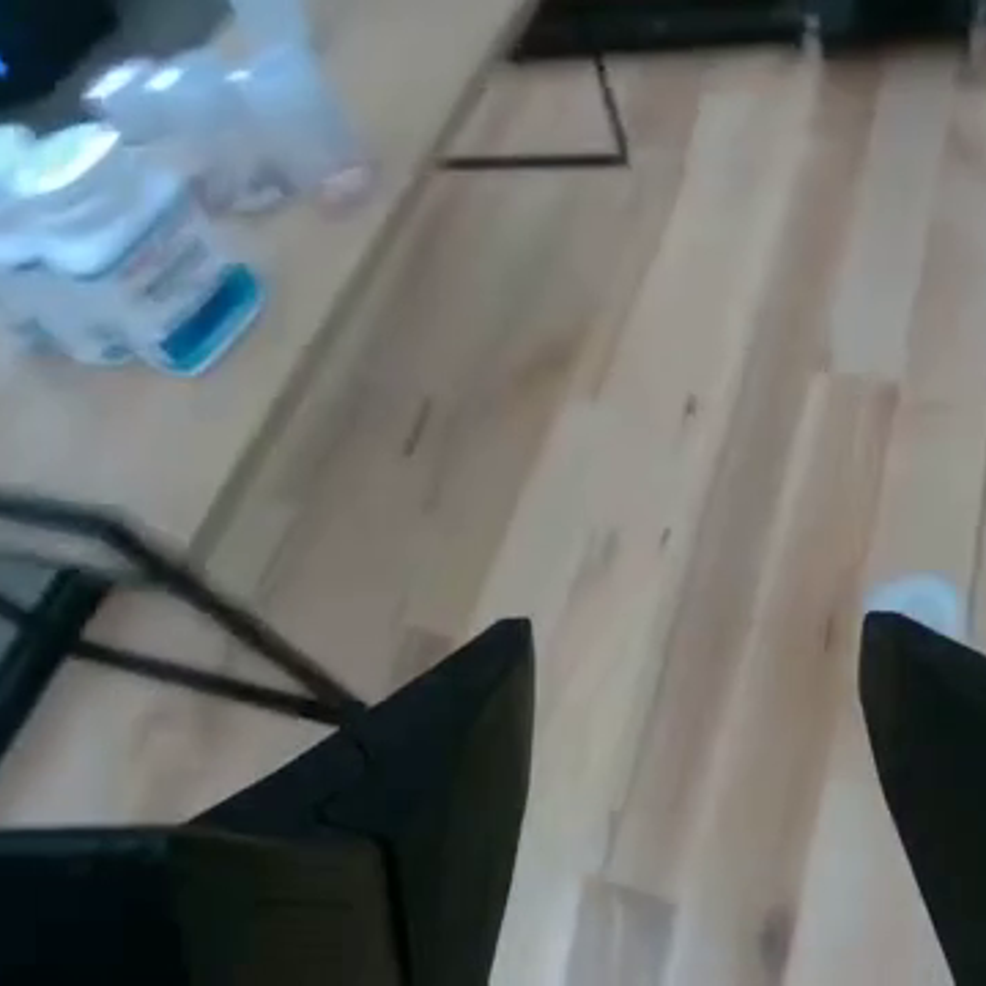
(1) What left/right and up/down correction puts the bottle located at column 132, row 247 dead ahead of the jaws? (in millimeters) Return JSON. Use signs: + is right and up.
Solution: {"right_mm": -177, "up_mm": 34}
(2) Please tell me the depth of the bottle located at column 132, row 247 as seen from the camera. (in millimeters) Return JSON.
Solution: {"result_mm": 303}
